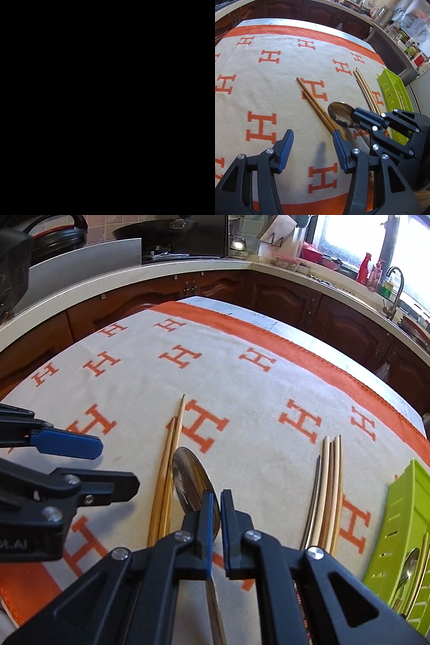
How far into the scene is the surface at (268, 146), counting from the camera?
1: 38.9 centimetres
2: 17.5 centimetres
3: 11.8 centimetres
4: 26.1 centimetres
3
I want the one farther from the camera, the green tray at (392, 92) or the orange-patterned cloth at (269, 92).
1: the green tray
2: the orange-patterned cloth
1
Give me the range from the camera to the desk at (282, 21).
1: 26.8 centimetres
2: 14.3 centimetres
1
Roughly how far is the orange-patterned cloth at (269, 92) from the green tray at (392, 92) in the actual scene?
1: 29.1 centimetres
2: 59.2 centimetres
1
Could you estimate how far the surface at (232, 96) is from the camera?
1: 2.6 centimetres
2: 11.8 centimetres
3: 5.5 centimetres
2
